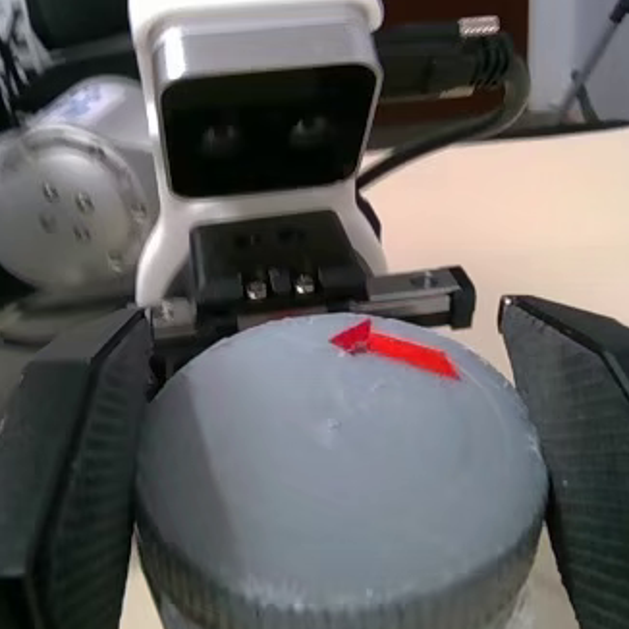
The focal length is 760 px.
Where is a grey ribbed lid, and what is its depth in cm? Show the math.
Position in the image: (340, 504)
Opposite edges: (137, 492), (545, 492)
Size in the image = 545 - 137 = 408 px
Real size: about 4.4 cm
Distance from the camera = focal length * real size / size in the image = 760 * 4.4 / 408 = 8.2 cm
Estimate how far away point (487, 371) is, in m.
0.09
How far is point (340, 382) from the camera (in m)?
0.09
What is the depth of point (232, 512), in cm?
7.9
